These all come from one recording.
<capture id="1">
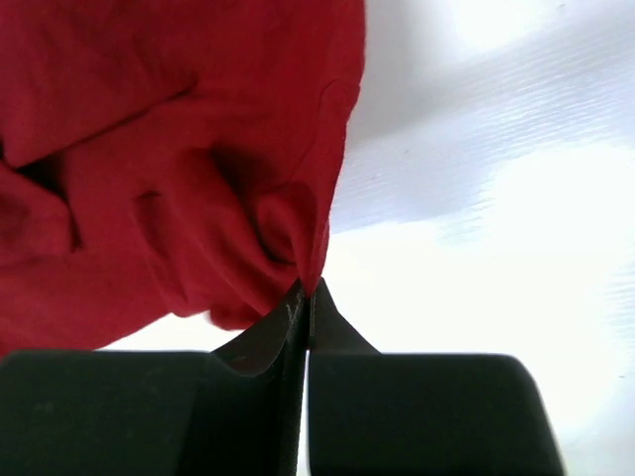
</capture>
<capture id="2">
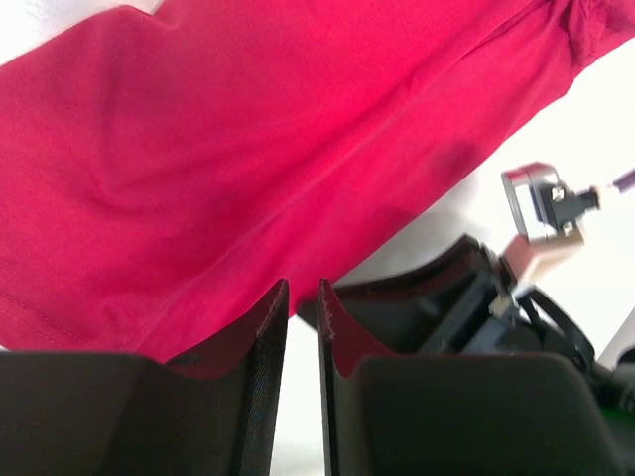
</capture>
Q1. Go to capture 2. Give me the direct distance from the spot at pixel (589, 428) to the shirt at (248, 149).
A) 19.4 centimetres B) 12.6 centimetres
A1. A

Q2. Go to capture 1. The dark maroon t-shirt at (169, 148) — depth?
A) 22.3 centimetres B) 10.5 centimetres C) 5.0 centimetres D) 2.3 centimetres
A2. A

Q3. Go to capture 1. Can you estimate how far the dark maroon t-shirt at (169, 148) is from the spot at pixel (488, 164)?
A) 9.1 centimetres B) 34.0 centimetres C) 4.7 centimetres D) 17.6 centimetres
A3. D

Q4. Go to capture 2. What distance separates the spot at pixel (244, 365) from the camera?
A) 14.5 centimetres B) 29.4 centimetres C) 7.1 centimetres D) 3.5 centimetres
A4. C

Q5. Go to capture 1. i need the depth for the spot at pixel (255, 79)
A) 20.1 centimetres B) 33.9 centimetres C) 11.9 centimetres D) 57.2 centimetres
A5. A

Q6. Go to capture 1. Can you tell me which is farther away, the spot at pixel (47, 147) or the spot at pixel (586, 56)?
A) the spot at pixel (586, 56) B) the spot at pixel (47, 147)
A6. B

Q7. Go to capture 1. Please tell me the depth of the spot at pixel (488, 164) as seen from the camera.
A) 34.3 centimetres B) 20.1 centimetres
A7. B

